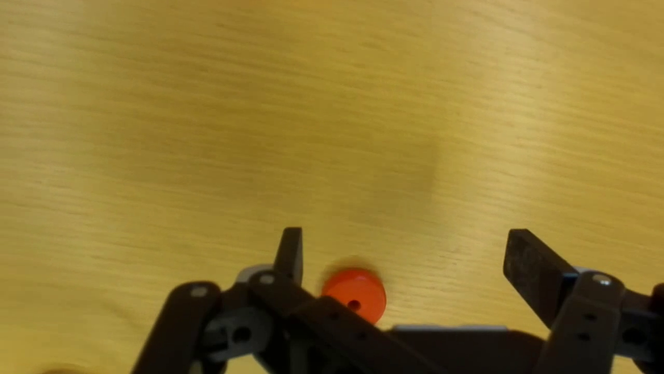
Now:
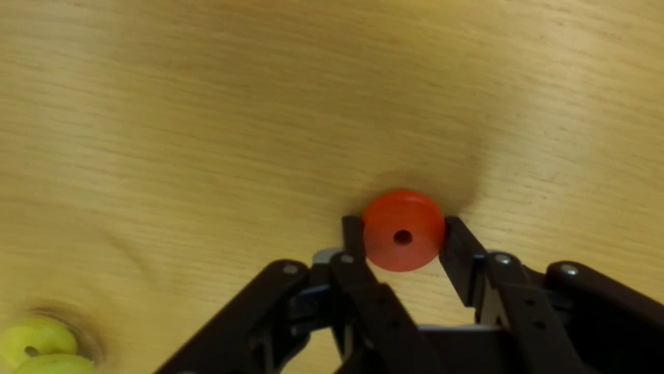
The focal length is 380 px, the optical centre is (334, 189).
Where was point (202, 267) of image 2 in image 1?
hidden
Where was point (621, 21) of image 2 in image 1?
[490, 145]
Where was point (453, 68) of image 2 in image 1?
[378, 177]
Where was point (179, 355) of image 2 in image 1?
on the gripper
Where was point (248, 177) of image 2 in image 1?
[229, 258]
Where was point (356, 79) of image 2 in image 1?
[309, 187]
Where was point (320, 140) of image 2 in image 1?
hidden
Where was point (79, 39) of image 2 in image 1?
[96, 165]
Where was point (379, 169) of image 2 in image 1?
[330, 248]
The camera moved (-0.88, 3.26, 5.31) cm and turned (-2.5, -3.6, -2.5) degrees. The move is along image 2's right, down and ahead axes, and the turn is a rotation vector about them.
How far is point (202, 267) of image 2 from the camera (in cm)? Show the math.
In image 1: hidden, so can't triangulate
Estimated depth ≈ 18.9 cm
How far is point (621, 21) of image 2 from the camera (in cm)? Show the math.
In image 1: (490, 145)
Lens distortion: small
With the camera's turn undone = (490, 145) rotated by (2.5, 3.6, 2.5) degrees = (522, 134)
Shift in y = 134 − 21 = 113 px
Pixels from centre = 134 − 189 = -55 px
Depth = (focal length × move down − pixels from centre × move ahead) / shift = (380 × 3.26 − (-55) × 5.31) / 113 = (1238.8 − (-292.05)) / 113 = 1530.85 / 113 = 13.5 cm
